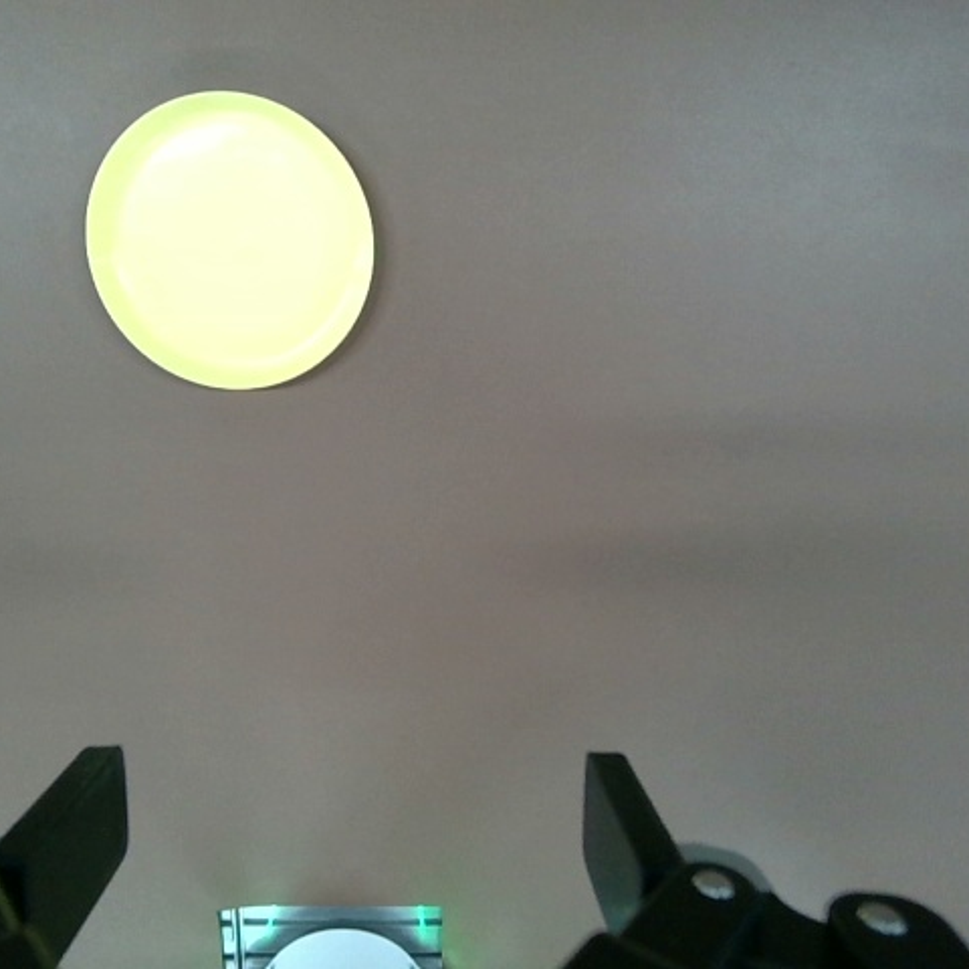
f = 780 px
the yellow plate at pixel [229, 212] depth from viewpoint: 20.0 inches
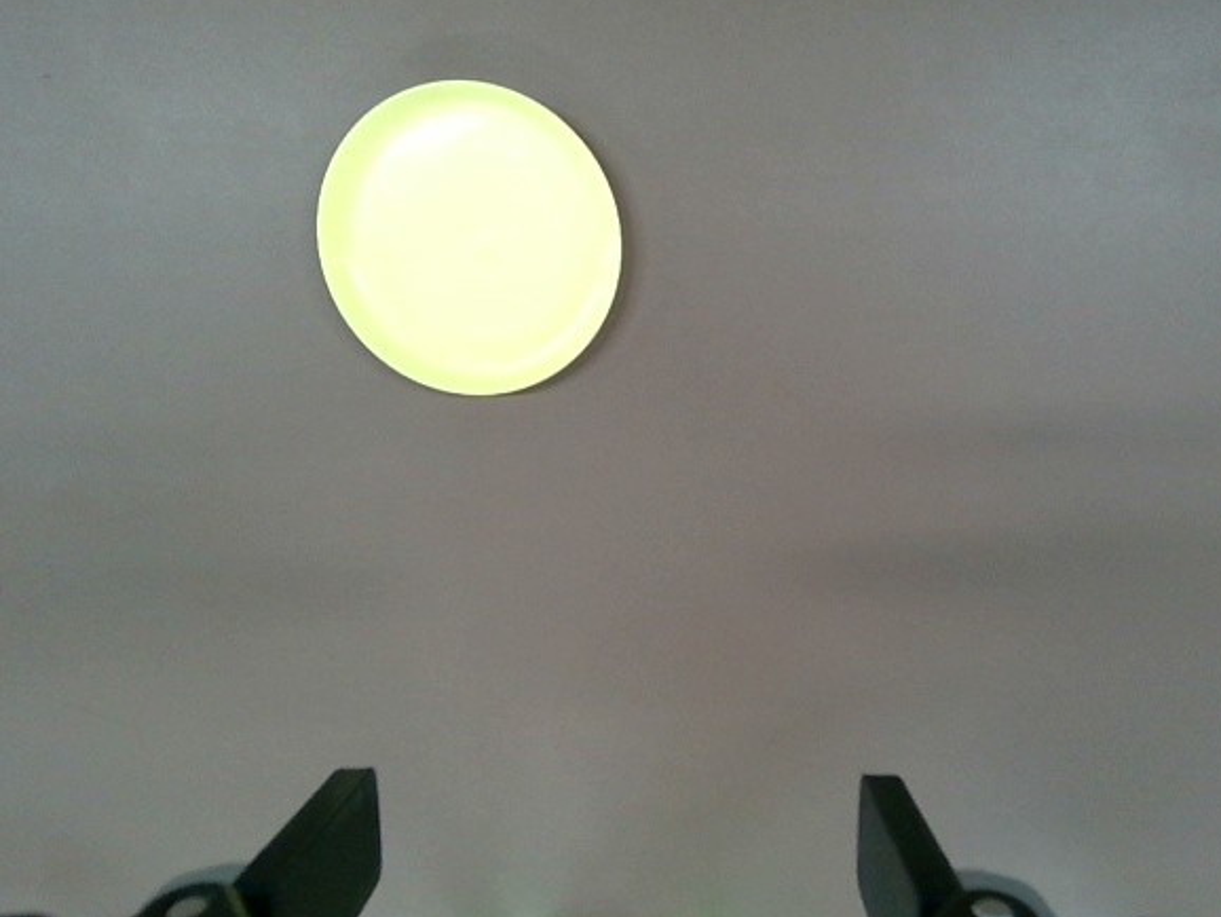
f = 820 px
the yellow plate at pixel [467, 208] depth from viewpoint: 19.8 inches
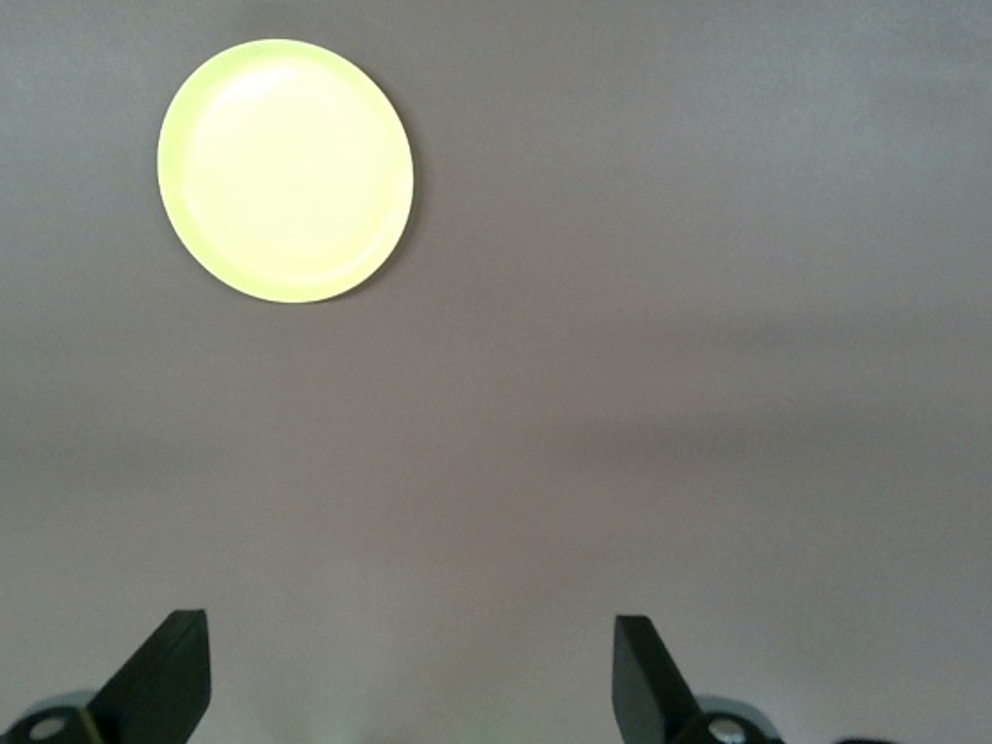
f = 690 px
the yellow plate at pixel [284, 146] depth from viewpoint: 19.9 inches
